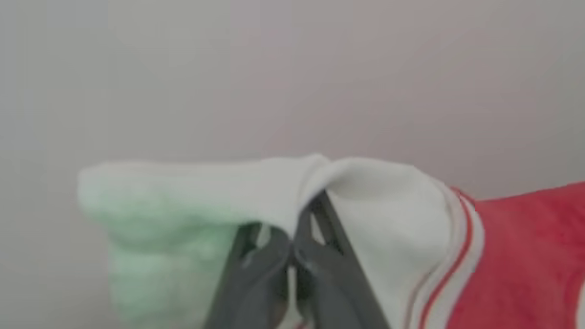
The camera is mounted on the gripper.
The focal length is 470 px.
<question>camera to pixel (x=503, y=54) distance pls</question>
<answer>Approx. 319 millimetres.</answer>
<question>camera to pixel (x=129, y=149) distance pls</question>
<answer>Approx. 284 millimetres.</answer>
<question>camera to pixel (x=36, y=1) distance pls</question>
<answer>Approx. 239 millimetres.</answer>
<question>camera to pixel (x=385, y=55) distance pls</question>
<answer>Approx. 301 millimetres.</answer>
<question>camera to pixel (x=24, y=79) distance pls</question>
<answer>Approx. 256 millimetres.</answer>
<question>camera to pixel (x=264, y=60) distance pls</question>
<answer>Approx. 279 millimetres.</answer>
